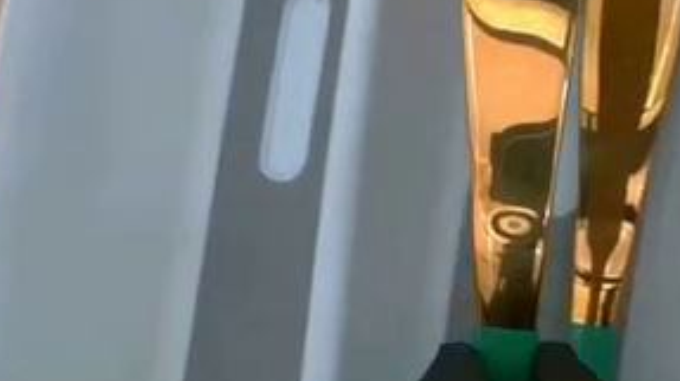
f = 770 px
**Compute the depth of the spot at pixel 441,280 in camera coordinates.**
Roughly 15.3 centimetres.

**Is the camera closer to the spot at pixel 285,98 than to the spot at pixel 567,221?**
No

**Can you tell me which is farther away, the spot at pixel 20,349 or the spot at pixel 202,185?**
The farther one is the spot at pixel 202,185.

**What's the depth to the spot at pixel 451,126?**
Roughly 15.6 centimetres from the viewpoint.

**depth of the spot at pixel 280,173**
It's roughly 17.0 centimetres from the lens.

